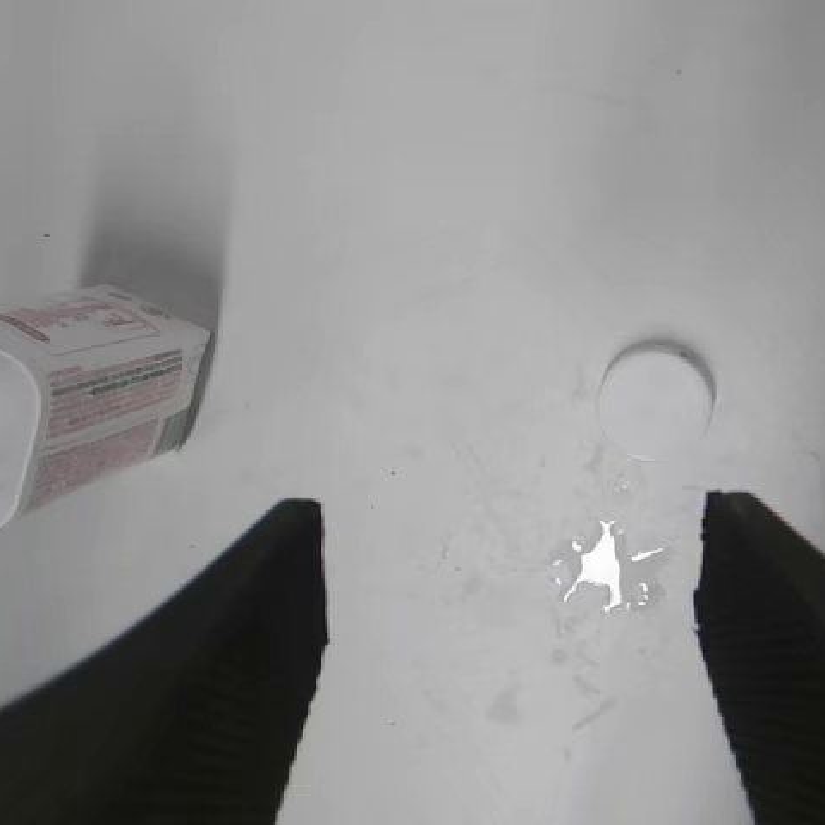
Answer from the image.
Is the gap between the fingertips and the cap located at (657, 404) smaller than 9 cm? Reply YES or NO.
NO
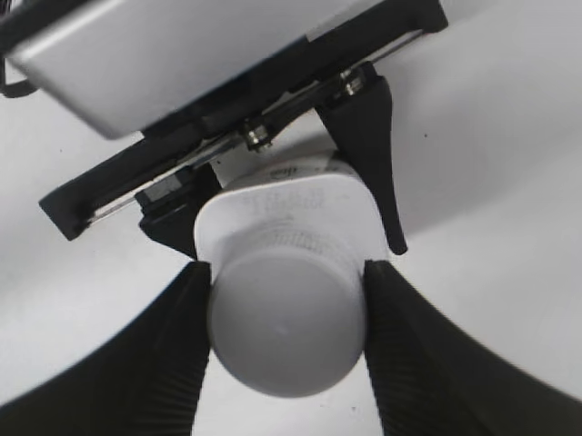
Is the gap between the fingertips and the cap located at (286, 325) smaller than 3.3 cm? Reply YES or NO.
YES
